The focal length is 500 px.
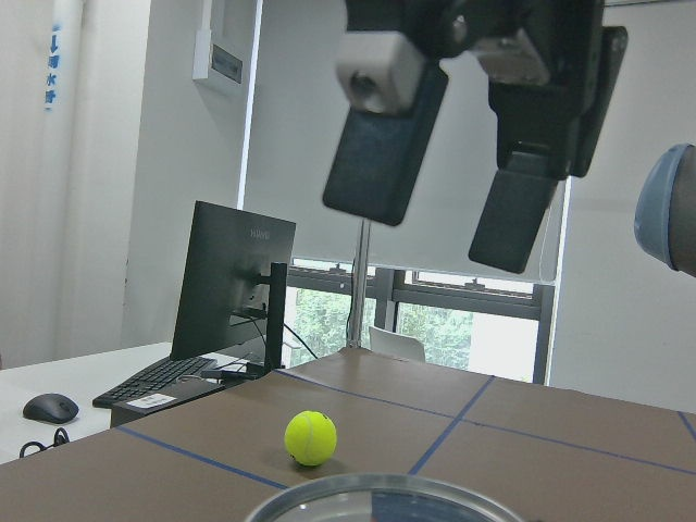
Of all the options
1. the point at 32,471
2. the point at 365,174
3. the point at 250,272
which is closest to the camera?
the point at 365,174

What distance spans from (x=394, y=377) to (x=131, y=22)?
2.03m

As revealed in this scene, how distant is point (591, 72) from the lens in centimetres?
18.0

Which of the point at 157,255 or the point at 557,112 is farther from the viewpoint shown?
the point at 157,255

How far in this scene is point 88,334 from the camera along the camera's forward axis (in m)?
2.30

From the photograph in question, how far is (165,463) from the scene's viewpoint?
61.7 cm

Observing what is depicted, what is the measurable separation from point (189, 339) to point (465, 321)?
203.8 centimetres

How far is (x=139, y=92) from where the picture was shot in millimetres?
2216

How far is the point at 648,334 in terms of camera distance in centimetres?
220.3

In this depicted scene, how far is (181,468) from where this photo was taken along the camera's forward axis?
61.1 cm

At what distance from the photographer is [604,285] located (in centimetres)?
226.7

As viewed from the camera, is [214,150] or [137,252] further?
[214,150]

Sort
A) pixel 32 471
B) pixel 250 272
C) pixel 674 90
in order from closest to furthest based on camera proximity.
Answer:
pixel 32 471
pixel 250 272
pixel 674 90

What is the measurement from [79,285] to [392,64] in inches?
99.68

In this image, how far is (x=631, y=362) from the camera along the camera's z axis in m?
2.23

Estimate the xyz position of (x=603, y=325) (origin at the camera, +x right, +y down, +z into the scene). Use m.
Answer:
(1.146, 0.281, 2.268)

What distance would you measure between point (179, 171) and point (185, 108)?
30.8 cm

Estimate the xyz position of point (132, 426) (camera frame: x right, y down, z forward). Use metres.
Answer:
(-0.308, 0.233, 0.719)

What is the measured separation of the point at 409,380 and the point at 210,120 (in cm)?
199.5

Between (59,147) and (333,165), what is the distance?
99.62 inches

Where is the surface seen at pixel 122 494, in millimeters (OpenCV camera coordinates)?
(-241, 247, 537)

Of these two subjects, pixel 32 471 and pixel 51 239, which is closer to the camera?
pixel 32 471

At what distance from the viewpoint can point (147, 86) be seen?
2.24 metres
